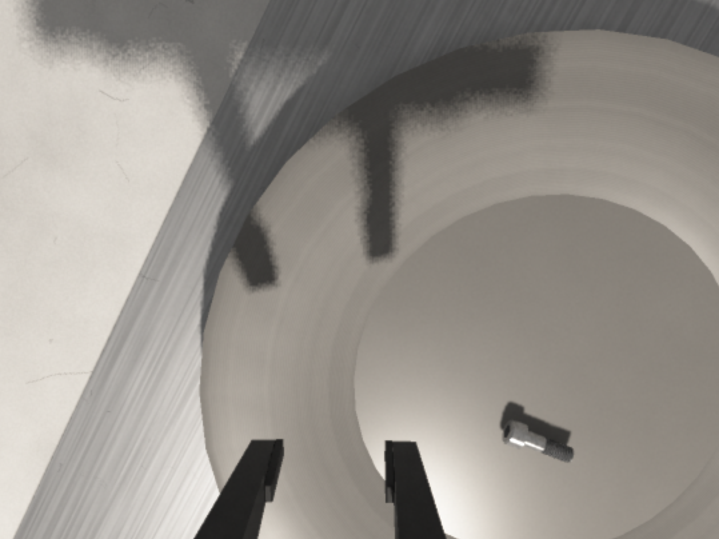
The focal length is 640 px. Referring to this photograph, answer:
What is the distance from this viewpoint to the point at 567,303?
0.225 metres

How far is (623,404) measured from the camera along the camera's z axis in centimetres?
23.4

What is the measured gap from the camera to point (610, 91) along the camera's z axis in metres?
0.197

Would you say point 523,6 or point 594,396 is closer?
point 523,6

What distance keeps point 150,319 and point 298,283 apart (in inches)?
2.30

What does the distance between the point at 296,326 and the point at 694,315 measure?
141mm

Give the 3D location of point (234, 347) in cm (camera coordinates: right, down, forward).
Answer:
(-4.2, 2.6, 21.8)

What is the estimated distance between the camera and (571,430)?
236mm

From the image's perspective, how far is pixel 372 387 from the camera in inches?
9.20

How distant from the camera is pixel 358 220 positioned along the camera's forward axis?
0.695ft

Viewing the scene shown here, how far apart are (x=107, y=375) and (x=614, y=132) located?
19.6 cm

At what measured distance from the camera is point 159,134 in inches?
8.58

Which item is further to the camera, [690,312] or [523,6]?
[690,312]

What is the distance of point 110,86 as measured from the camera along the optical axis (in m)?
0.214

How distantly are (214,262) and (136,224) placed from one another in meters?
0.029

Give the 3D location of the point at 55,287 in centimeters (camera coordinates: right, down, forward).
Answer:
(-10.7, 0.6, 23.2)
